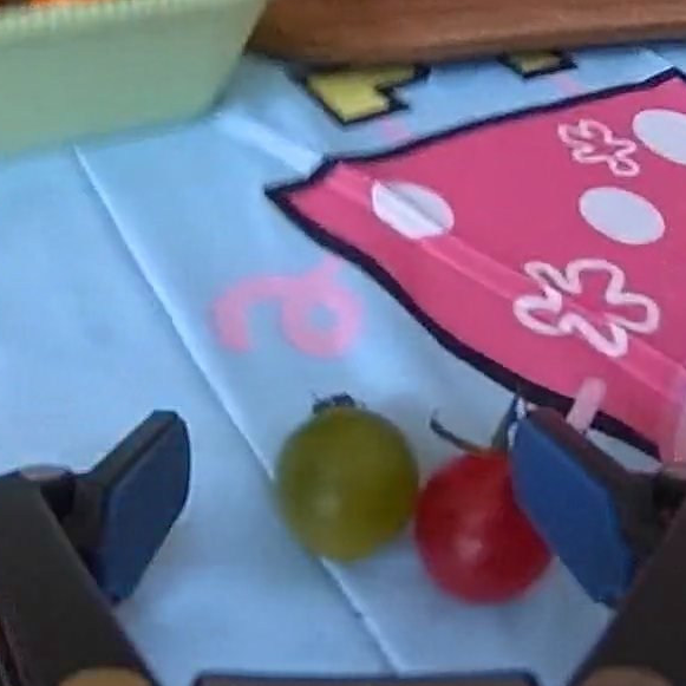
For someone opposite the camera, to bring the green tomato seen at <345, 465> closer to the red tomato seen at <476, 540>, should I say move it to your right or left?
Left.
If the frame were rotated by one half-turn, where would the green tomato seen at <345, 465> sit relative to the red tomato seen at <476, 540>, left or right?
Right.
